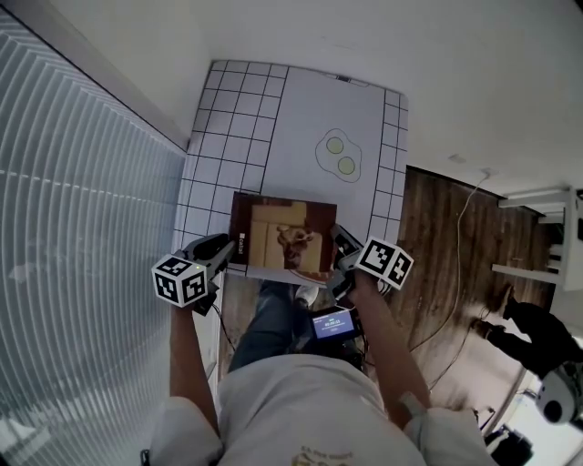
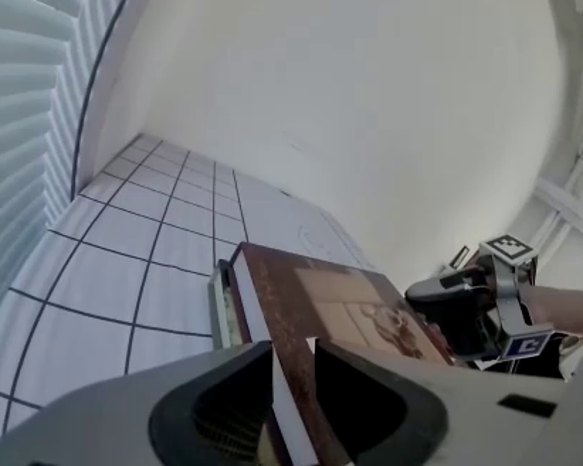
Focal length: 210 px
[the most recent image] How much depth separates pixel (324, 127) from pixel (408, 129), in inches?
From the viewpoint, pixel (408, 129) is farther than pixel (324, 127) by approximately 3.3 inches.
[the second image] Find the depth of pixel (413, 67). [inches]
Pixel (413, 67) sits 20.2 inches from the camera.
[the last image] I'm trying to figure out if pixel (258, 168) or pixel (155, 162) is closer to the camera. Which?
Of pixel (258, 168) and pixel (155, 162), nearest the camera position is pixel (155, 162).
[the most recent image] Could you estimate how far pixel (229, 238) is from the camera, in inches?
Along the camera's viewing axis, pixel (229, 238) is 11.3 inches out.
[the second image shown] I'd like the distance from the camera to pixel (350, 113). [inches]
The camera depth at pixel (350, 113) is 21.9 inches.
